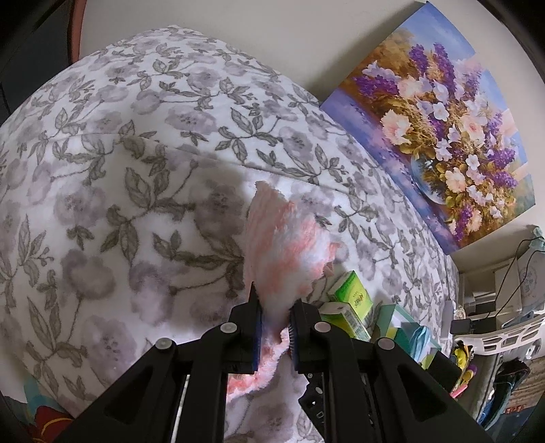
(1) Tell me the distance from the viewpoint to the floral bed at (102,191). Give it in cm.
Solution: About 17.0cm.
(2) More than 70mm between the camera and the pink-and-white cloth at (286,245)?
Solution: Yep
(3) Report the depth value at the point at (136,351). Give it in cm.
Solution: Close to 14.6cm.
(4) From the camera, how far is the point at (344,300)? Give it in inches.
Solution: The point at (344,300) sits about 9.4in away.
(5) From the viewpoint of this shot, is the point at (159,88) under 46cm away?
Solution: Yep
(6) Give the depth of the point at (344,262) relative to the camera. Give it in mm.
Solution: It's roughly 287mm from the lens.
